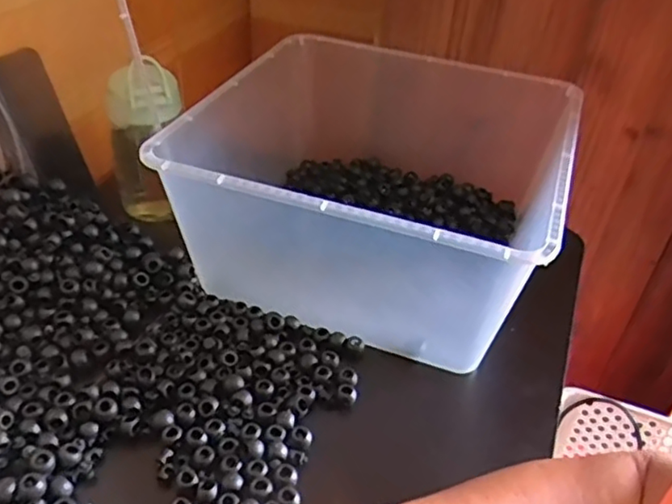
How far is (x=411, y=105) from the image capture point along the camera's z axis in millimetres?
692

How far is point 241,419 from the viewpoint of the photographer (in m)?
0.430

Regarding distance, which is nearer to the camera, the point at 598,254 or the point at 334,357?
the point at 334,357

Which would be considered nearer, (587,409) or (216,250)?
(216,250)

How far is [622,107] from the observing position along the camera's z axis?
0.661 m

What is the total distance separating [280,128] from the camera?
0.698 meters

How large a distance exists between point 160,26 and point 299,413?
20.67 inches

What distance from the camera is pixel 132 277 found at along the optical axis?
0.509 metres

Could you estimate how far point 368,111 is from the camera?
71.9 cm

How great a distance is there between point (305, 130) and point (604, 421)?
47.7 centimetres

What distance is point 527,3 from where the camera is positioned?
0.629m

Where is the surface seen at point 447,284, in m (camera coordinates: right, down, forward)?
(0.076, 0.022, 0.417)

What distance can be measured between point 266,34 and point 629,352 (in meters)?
0.714

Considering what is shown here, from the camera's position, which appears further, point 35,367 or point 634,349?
point 634,349

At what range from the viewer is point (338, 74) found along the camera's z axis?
68.5 cm

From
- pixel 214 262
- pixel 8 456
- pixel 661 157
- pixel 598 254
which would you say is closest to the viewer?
pixel 8 456

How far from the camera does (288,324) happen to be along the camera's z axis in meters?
0.504

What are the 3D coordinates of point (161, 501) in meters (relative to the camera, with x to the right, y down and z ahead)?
(-0.112, 0.160, 0.395)

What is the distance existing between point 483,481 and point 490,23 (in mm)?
488

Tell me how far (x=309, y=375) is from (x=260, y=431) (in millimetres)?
63

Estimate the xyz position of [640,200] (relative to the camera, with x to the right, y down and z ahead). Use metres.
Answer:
(0.358, -0.060, 0.727)

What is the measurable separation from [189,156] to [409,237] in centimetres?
21.4

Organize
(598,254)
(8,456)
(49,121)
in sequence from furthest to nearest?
(598,254) → (49,121) → (8,456)
